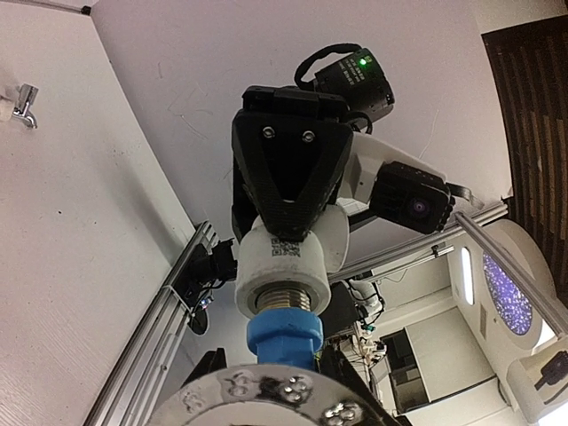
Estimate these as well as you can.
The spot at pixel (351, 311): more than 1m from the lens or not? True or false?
true
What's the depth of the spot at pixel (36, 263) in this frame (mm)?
around 337mm
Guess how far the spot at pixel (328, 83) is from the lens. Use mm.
around 227mm
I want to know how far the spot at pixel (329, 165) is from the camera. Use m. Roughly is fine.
around 0.14m
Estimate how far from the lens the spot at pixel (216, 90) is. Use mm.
around 725mm
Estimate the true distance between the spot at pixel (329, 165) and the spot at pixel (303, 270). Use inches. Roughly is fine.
around 2in
